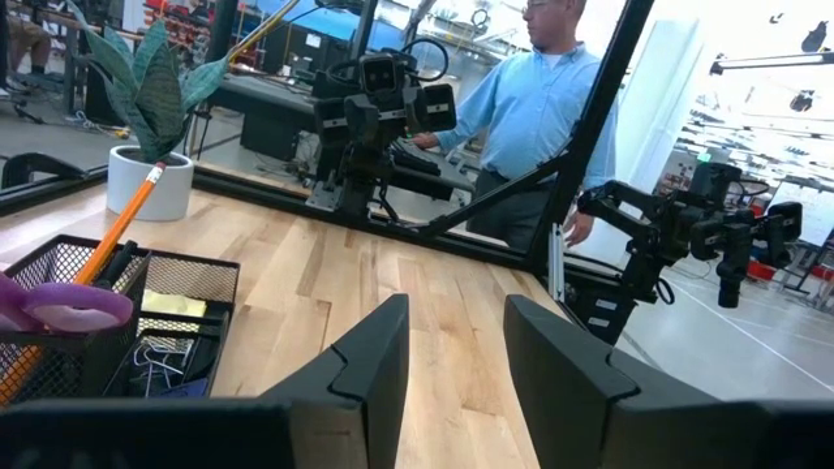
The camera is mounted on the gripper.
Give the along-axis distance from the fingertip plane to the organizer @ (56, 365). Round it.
10 centimetres.
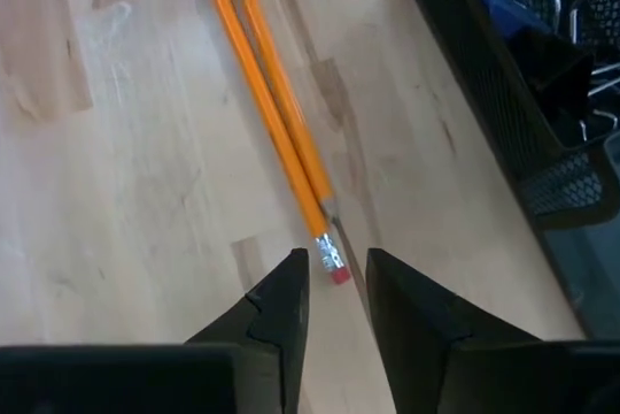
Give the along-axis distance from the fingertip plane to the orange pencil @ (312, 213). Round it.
4 centimetres.
